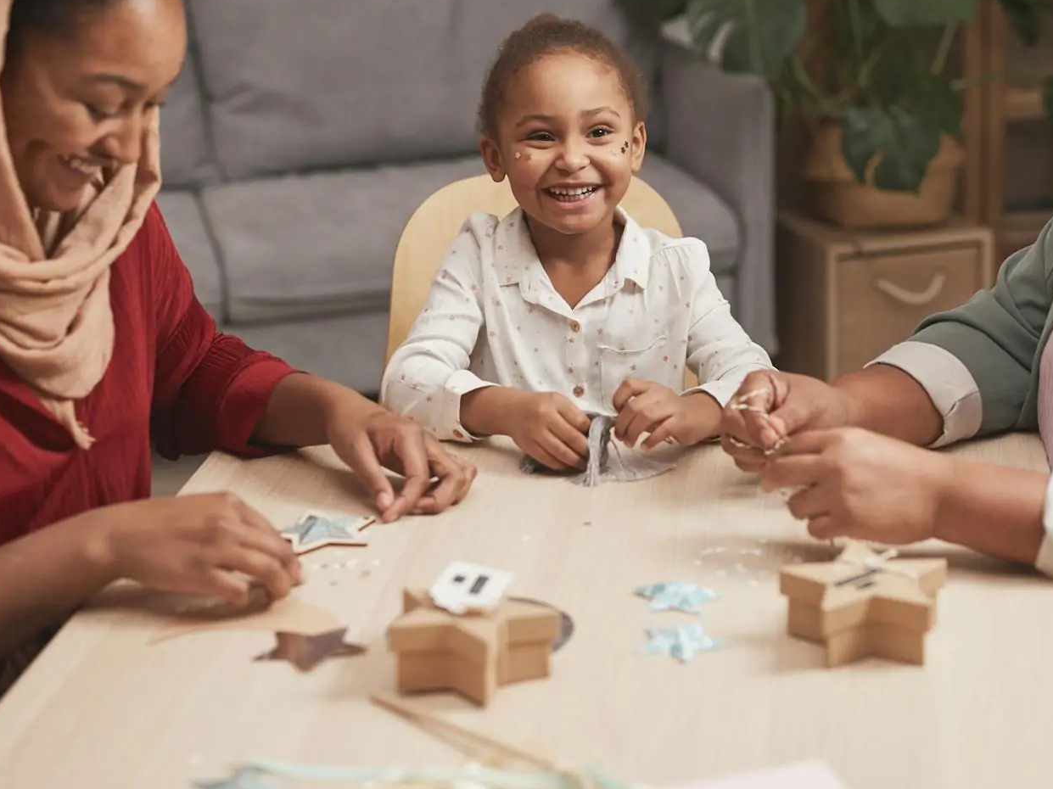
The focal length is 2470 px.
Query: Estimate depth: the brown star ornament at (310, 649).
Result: About 160.1 cm.
